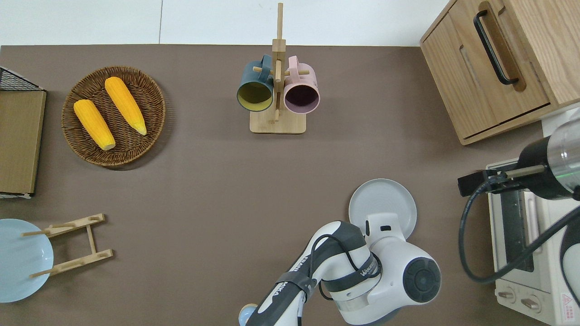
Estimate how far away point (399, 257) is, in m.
0.51
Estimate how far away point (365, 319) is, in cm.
50.7
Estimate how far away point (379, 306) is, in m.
0.50
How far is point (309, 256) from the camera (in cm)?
49.8
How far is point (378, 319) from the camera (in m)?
0.51
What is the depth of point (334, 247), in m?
0.50
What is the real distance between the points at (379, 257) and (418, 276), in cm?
9.0
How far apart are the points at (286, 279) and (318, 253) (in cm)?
6.3
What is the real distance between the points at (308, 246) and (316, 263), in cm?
5.6
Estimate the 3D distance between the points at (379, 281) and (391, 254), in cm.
4.9
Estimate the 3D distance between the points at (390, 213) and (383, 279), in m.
0.16
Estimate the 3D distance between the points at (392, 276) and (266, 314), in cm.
20.9
